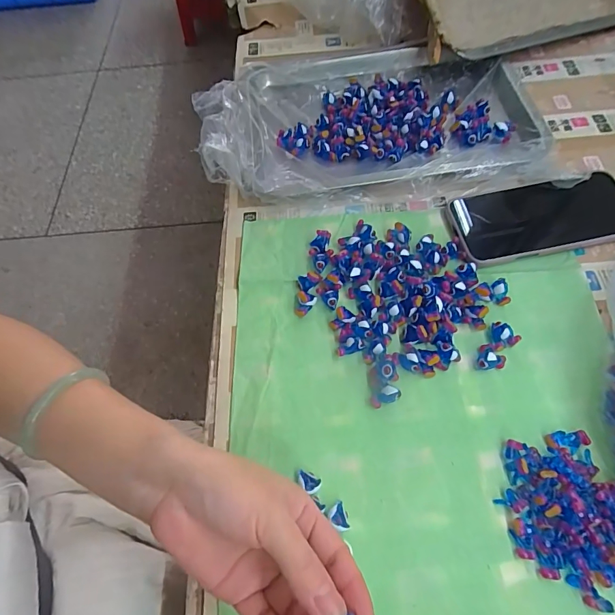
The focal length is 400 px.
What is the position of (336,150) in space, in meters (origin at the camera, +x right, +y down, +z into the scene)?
(0.031, -0.166, 0.418)

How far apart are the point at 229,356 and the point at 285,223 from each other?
14.3 centimetres

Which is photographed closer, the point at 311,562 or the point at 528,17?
the point at 311,562

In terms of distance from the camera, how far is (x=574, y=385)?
302 mm

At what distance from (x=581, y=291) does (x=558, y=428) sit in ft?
0.405

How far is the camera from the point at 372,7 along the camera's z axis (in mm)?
471

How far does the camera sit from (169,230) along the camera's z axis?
1.394 metres

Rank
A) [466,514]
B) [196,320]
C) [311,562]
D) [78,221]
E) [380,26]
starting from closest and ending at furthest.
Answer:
1. [311,562]
2. [466,514]
3. [380,26]
4. [196,320]
5. [78,221]

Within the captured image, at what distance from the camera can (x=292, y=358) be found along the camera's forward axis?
1.069 feet

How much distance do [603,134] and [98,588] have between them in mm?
617

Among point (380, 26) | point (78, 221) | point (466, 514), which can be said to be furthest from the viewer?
point (78, 221)

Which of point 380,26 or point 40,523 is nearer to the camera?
point 40,523

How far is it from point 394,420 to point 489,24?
18.87 inches

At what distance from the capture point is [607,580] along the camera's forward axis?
24.3 centimetres

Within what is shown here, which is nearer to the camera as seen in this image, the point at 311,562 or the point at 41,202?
the point at 311,562

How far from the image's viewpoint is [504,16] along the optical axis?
0.482m

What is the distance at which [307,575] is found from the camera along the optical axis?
189 millimetres

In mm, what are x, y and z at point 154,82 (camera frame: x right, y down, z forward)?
(-734, -1077, 1899)

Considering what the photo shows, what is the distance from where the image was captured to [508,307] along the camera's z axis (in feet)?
1.096

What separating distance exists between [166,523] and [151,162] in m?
1.658

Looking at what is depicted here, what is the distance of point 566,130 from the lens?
0.430 meters

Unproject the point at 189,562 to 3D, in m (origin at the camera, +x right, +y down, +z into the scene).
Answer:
(-0.061, 0.132, 0.205)

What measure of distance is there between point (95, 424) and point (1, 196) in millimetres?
1840
